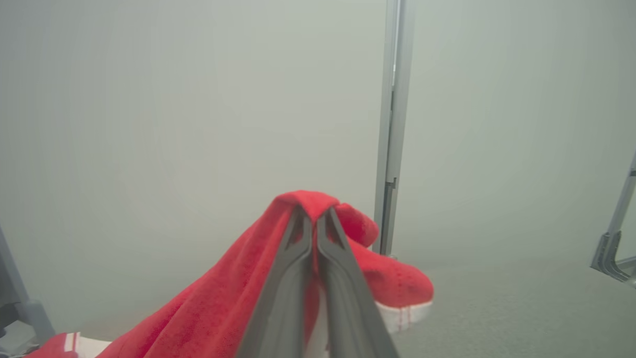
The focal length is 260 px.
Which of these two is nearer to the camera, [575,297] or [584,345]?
[584,345]

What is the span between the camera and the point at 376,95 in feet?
2.260

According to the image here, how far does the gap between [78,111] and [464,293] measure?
0.878 meters

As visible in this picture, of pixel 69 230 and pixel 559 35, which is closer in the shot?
pixel 69 230

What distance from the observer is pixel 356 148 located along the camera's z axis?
71.4 centimetres

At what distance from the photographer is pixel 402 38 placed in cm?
65.9

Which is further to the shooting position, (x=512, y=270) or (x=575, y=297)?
(x=512, y=270)

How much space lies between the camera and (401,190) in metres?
0.781

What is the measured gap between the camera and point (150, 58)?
0.557 m

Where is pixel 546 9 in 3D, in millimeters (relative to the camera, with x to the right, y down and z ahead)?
(635, -472, 694)

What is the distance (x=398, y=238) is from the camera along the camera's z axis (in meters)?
0.826

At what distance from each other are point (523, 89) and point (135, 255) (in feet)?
3.901

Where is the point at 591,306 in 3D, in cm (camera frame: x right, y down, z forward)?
(48.3, 22.4, 41.3)

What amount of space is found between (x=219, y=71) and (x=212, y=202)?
318 mm

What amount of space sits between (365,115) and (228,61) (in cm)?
36.1

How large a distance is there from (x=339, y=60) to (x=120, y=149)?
559 mm

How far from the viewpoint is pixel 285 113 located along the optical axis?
0.651 metres

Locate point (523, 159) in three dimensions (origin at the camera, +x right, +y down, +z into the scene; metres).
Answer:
(0.669, -0.063, 0.821)

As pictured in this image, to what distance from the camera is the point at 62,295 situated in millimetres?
632

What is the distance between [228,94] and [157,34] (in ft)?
0.599

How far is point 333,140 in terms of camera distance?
69.4 cm

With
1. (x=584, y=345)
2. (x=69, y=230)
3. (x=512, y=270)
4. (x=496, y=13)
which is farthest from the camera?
(x=496, y=13)

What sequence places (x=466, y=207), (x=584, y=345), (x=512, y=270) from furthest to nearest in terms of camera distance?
(x=466, y=207) → (x=512, y=270) → (x=584, y=345)
